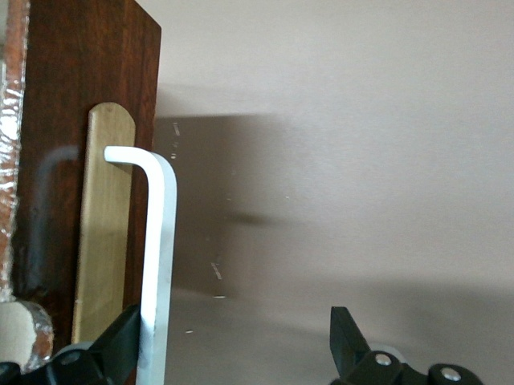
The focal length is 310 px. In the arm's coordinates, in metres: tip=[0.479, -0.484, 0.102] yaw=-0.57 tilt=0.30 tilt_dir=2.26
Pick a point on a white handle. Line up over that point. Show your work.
White handle: pixel (161, 214)
Going straight down, the gripper lands at: (284, 266)
Offset right in the image ≈ -0.024 m
Offset up in the image ≈ 0.055 m
Image right, in the arm's axes = (cos(yaw), sin(yaw)) = (cos(-0.57), sin(-0.57)) = (0.842, -0.540)
Image up, in the arm's axes = (-sin(yaw), cos(yaw)) = (0.540, 0.842)
Move = offset right × image right + offset up × image up = -0.024 × (0.842, -0.540) + 0.055 × (0.540, 0.842) = (0.009, 0.059) m
Goal = tip + move = (0.479, -0.484) + (0.009, 0.059) = (0.488, -0.425) m
Length of the move = √(0.009² + 0.059²) = 0.060 m
Already lined up (within 0.02 m)? 0.060 ≥ 0.02, so no
